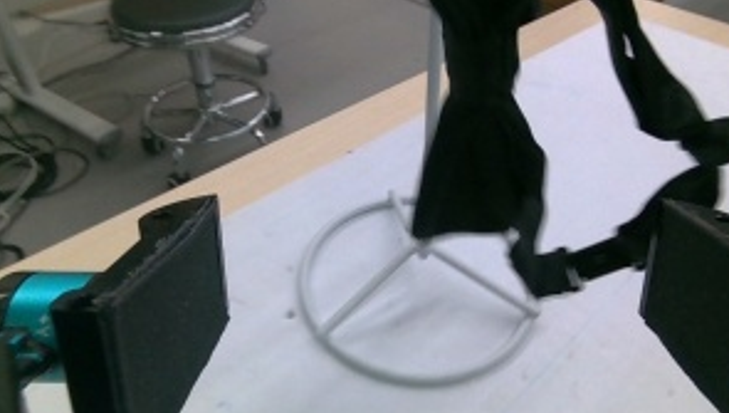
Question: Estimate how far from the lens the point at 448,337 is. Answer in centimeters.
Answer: 28.7 cm.

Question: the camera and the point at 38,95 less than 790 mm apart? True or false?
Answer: False.

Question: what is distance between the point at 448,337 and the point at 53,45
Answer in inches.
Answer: 85.2 in.

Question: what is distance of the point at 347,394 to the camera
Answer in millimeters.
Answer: 263 mm.

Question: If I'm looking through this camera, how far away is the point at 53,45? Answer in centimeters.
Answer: 197.6 cm.

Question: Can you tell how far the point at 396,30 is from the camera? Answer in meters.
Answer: 2.037 m.

